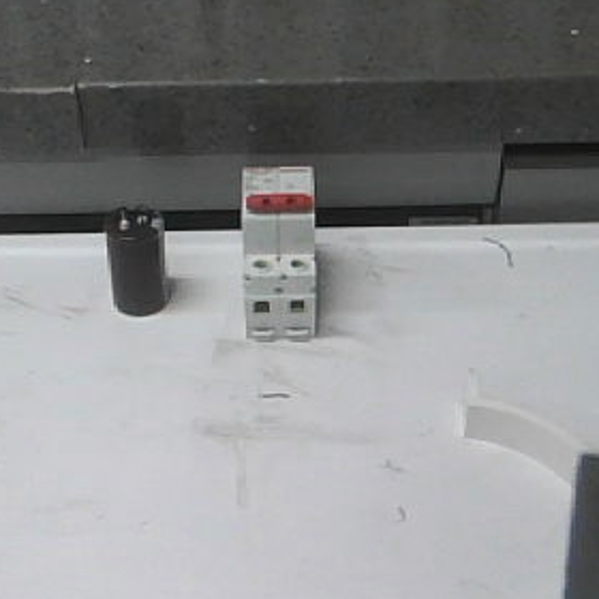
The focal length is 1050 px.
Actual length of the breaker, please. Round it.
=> 8 centimeters
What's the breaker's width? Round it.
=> 3 centimeters
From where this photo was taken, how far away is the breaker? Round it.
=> 50 centimeters
